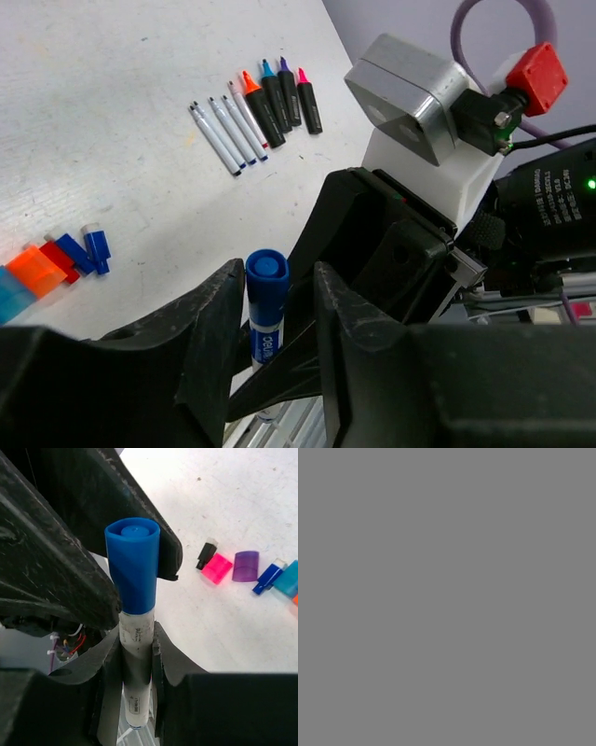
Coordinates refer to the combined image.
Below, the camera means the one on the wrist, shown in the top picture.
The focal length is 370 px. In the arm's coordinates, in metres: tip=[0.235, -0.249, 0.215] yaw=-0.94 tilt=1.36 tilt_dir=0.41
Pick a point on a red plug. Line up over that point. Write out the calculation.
Red plug: pixel (539, 77)
Where the gripper would land: (96, 315)
Gap right in the picture ≈ 0.024 m
Gap up in the picture ≈ 0.052 m
Picture right, in the arm's axes = (cos(yaw), sin(yaw)) = (cos(-0.94), sin(-0.94)) = (0.590, -0.808)
Picture up, in the arm's axes = (-sin(yaw), cos(yaw)) = (0.808, 0.590)
Move = gap right × picture right + gap up × picture up = 0.024 × (0.590, -0.808) + 0.052 × (0.808, 0.590) = (0.056, 0.011) m
New position = tip + move = (0.235, -0.249) + (0.056, 0.011) = (0.291, -0.238) m
Distance to move = √(0.056² + 0.011²) = 0.057 m
Lined up already (within 0.02 m)? 0.057 ≥ 0.02, so no
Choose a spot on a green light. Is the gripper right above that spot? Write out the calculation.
Green light: pixel (592, 184)
Where the gripper would land: (96, 315)
Gap right in the picture ≈ 0.092 m
Gap up in the picture ≈ 0.038 m
Picture right, in the arm's axes = (cos(yaw), sin(yaw)) = (cos(-0.94), sin(-0.94)) = (0.590, -0.808)
Picture up, in the arm's axes = (-sin(yaw), cos(yaw)) = (0.808, 0.590)
Move = gap right × picture right + gap up × picture up = 0.092 × (0.590, -0.808) + 0.038 × (0.808, 0.590) = (0.085, -0.052) m
New position = tip + move = (0.235, -0.249) + (0.085, -0.052) = (0.320, -0.301) m
Distance to move = √(0.085² + (-0.052)²) = 0.100 m
Lined up (within 0.02 m)? 0.100 ≥ 0.02, so no
